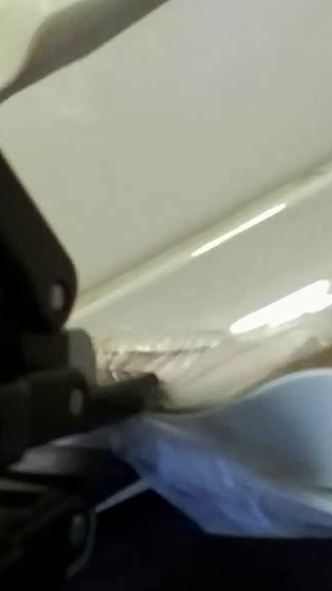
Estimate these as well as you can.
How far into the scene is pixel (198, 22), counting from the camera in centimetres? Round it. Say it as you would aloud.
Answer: twenty-one centimetres
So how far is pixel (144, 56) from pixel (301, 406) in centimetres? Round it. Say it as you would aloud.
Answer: eleven centimetres
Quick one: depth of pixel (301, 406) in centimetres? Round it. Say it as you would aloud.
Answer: fifteen centimetres
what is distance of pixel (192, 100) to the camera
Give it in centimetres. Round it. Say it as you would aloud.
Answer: twenty-one centimetres
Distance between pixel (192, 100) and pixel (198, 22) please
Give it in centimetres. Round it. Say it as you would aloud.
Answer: two centimetres
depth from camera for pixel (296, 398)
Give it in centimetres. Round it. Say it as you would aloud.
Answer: fifteen centimetres
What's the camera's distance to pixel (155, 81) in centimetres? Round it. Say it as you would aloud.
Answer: twenty-one centimetres
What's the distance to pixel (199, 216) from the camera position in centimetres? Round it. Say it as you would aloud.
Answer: twenty-one centimetres
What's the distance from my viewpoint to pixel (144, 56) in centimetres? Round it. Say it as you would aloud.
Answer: twenty-one centimetres
